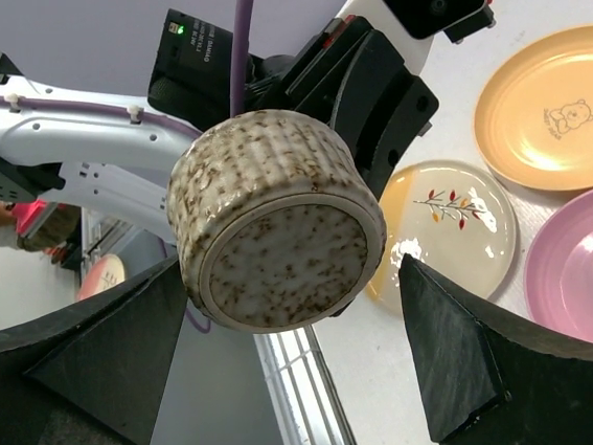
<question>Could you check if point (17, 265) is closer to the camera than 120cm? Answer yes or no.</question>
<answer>No.</answer>
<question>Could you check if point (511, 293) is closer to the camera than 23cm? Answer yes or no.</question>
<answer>No.</answer>
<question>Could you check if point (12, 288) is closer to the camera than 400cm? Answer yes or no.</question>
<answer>Yes.</answer>
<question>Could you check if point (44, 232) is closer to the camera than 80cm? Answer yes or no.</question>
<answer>No.</answer>
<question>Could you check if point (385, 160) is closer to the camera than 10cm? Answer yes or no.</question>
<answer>No.</answer>
